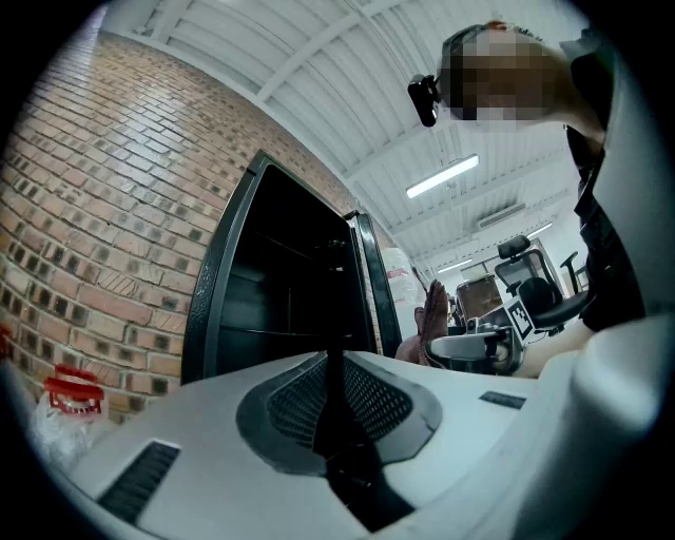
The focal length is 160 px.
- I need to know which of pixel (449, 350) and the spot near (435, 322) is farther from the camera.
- The spot near (435, 322) is the farther one.
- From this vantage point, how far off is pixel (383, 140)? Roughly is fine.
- That's 6 feet.
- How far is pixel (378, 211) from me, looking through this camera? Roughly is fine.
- Estimated at 9 feet.
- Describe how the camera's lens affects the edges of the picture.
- The wide fisheye view bends straight lines and leaves the corners dark.
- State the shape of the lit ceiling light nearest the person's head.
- Long, thin rectangle
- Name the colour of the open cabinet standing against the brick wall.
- Black
